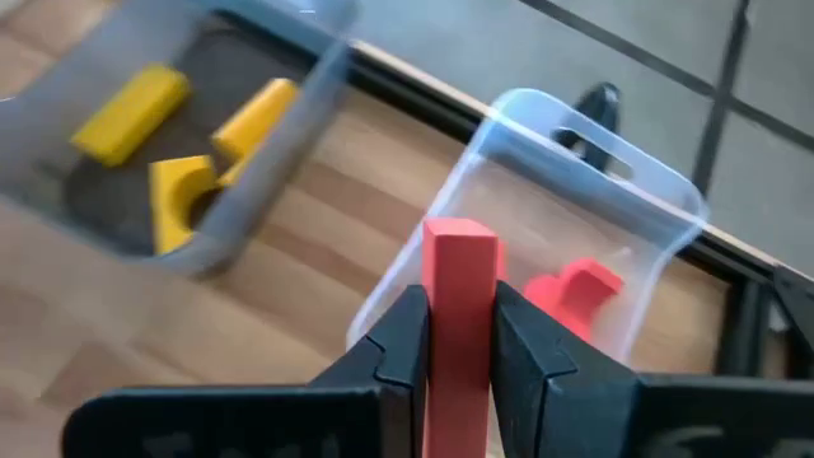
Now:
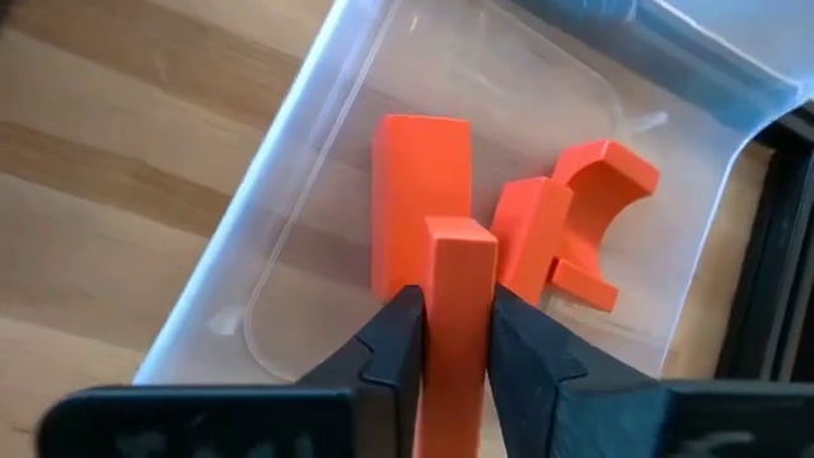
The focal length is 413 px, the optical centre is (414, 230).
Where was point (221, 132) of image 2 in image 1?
[376, 241]
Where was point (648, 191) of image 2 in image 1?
[614, 290]
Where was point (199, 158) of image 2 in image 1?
[363, 253]
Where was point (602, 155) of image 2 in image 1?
[585, 267]
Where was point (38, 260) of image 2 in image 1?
[283, 295]
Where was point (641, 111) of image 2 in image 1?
[619, 247]
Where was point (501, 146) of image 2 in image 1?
[528, 261]
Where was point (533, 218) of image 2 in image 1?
[541, 296]
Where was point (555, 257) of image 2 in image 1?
hidden
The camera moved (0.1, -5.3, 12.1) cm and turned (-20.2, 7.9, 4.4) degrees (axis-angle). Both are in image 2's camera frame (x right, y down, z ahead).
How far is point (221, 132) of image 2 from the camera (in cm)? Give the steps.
Same point in image 1: (376, 241)
Lens distortion: small
Without the rotation = (376, 241) rotated by (20.2, -7.9, -4.4) degrees = (308, 94)
Parallax in x = 308 - 221 = 87 px
Pixels from centre = 308 - 414 = -106 px
Depth = (focal length * move right - pixels from centre * move ahead) / parallax = (413 * 0.1 - (-106) * 12.1) / 87 = (41.3 - (-1282.6)) / 87 = 1323.9 / 87 = 15.2 cm
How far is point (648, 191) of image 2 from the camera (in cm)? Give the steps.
Same point in image 1: (614, 290)
Lens distortion: small
Without the rotation = (614, 290) rotated by (20.2, -7.9, -4.4) degrees = (548, 130)
Parallax in x = 548 - 648 = -100 px
Pixels from centre = 548 - 414 = 134 px
Depth = (focal length * move right - pixels from centre * move ahead) / parallax = (413 * 0.1 - 134 * 12.1) / (-100) = (41.3 - 1621.4) / (-100) = -1580.1 / (-100) = 15.8 cm
